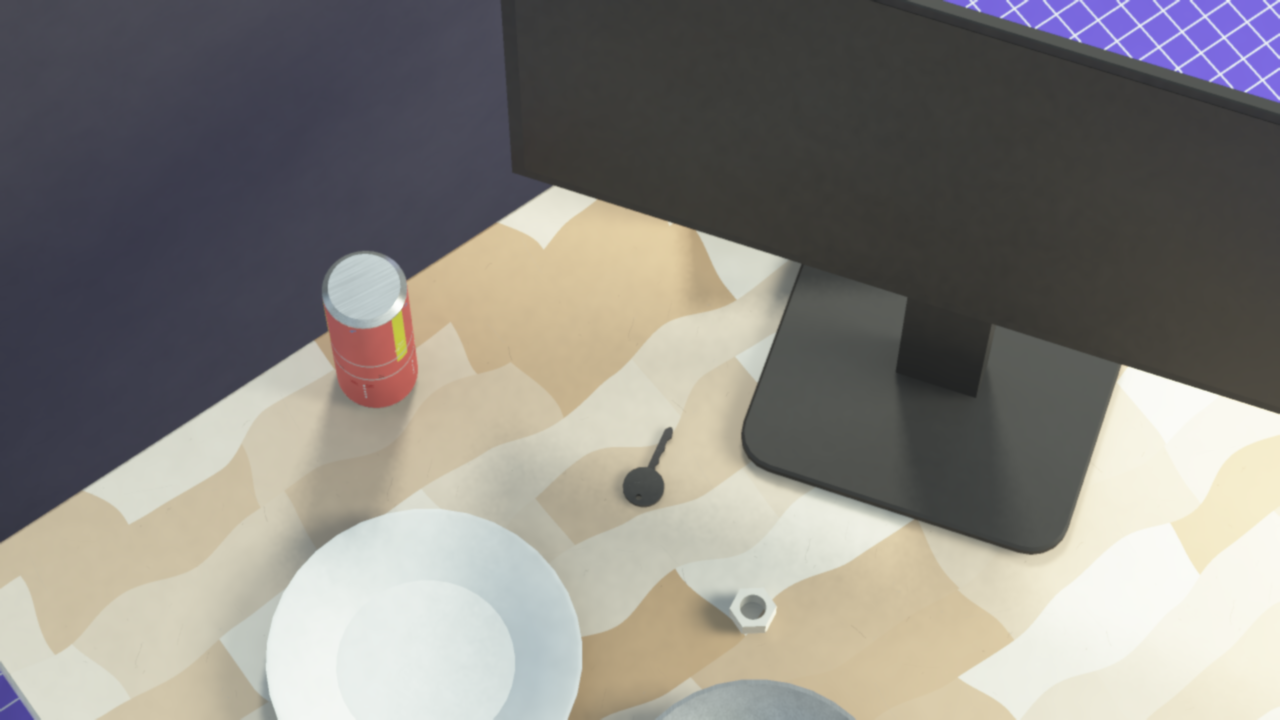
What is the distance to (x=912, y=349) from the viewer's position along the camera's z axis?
235.8cm

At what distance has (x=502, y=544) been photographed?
2.342 meters

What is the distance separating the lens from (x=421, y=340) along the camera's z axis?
2419 millimetres

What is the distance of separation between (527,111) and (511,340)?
0.794 feet

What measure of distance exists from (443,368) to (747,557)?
0.237m

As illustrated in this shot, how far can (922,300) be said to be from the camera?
7.437ft

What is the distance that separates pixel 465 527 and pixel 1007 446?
35.3 centimetres

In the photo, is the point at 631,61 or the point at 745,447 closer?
the point at 631,61

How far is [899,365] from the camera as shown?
2387 mm

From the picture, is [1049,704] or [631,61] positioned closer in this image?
[631,61]

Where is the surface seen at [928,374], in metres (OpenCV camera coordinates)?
(0.187, 0.009, 2.384)

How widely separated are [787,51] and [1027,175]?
15.6cm

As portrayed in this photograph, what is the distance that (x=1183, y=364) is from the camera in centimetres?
222.1

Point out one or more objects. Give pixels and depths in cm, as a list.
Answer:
- monitor [932, 212]: 215.6 cm
- nut [757, 598]: 233.7 cm

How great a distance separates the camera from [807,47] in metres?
2.031

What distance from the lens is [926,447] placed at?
2377 millimetres

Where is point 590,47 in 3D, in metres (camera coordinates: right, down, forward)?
(-0.028, -0.180, 2.118)

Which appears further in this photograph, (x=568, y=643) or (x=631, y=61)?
(x=568, y=643)
